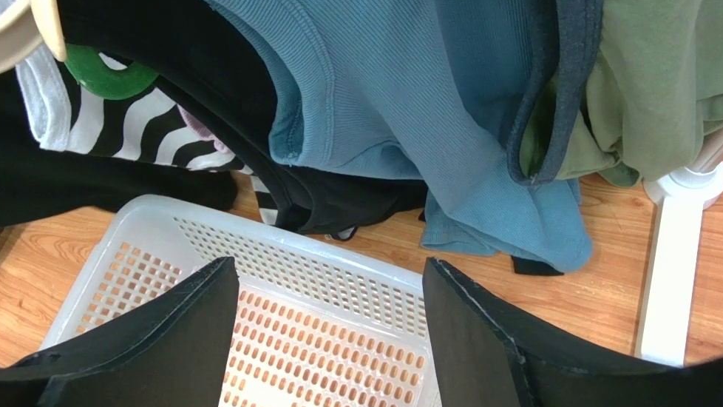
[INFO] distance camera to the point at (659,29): 19.2 centimeters
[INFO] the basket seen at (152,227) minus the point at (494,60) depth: 14.8 centimeters
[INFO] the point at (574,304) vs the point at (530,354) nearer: the point at (530,354)
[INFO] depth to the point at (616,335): 41.5 centimeters
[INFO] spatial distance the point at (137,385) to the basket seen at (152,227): 41.4 centimeters
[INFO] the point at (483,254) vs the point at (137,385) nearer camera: the point at (137,385)
